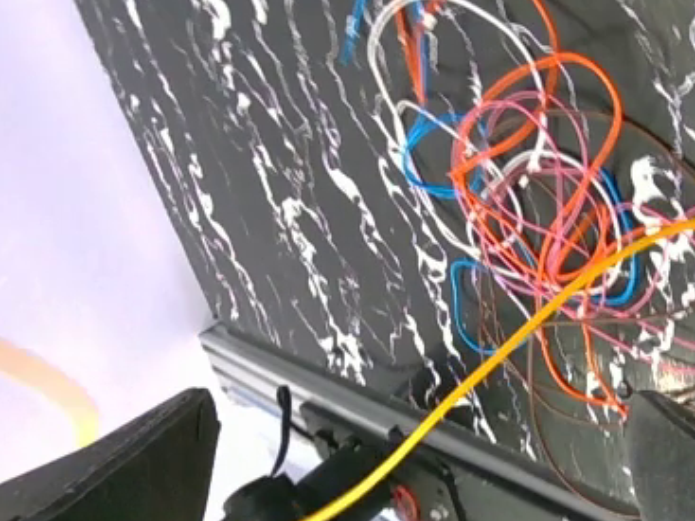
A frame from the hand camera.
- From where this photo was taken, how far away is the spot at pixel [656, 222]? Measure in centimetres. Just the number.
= 28.9
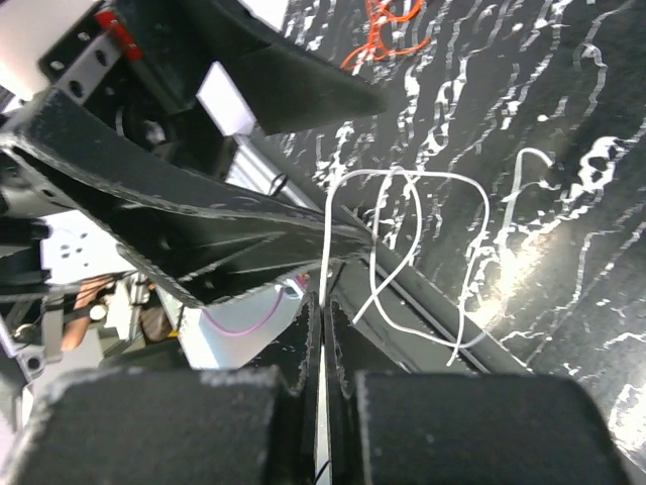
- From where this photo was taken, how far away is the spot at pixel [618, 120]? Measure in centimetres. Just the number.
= 30.3
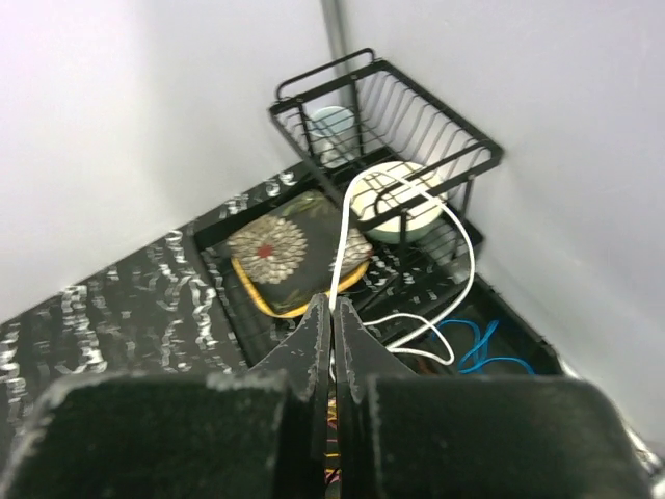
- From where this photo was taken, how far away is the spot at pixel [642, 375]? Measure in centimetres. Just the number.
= 47.4
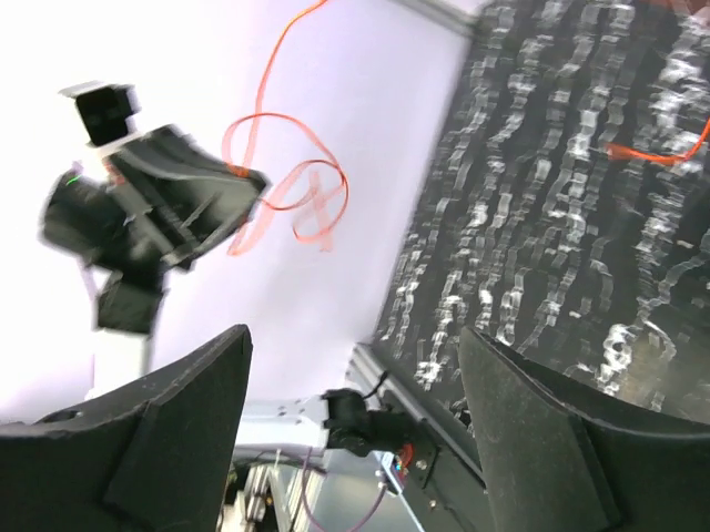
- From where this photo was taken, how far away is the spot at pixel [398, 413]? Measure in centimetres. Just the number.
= 69.9
